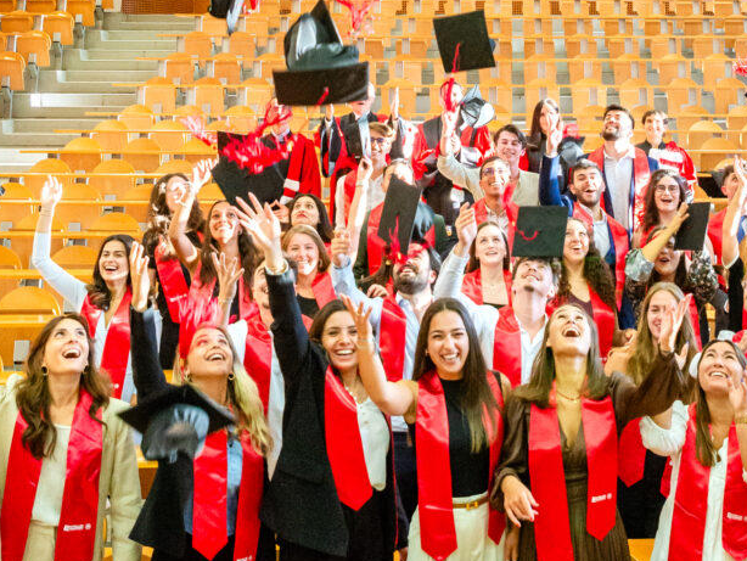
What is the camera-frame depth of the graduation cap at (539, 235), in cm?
301.4
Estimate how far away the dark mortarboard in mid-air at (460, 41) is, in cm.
444.9
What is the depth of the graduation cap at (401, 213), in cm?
338.7
